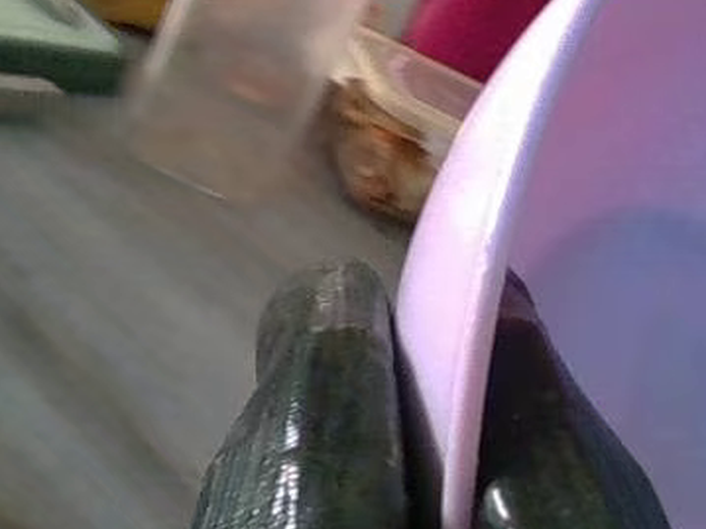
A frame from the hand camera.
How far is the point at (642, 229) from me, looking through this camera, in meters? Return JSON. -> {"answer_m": 0.130}
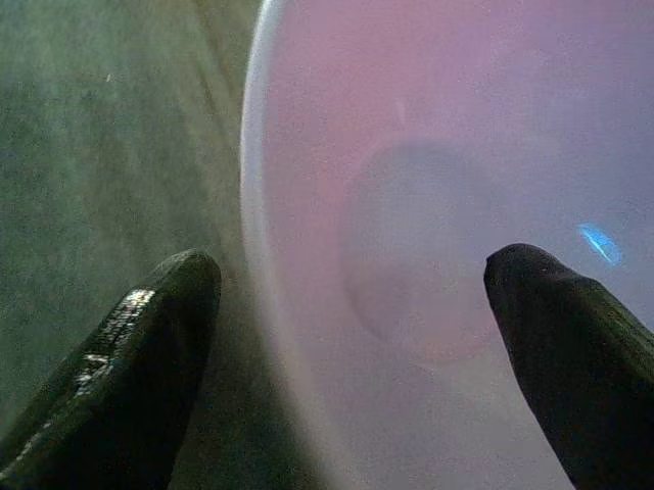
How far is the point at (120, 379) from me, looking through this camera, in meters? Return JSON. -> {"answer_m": 0.060}
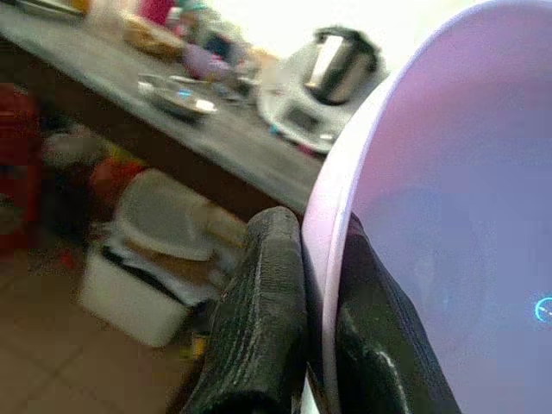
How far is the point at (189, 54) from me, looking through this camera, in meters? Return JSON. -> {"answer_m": 1.016}
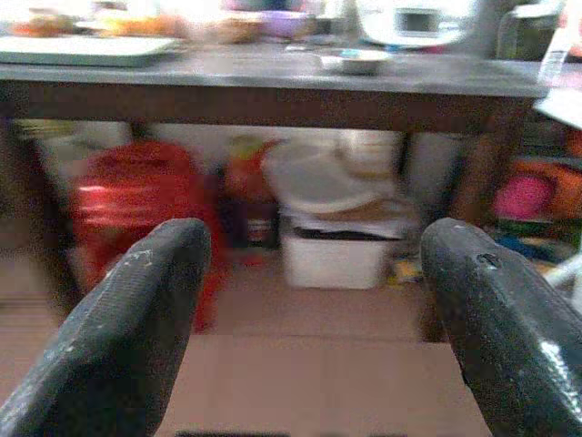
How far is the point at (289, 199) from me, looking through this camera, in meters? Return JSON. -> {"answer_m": 1.081}
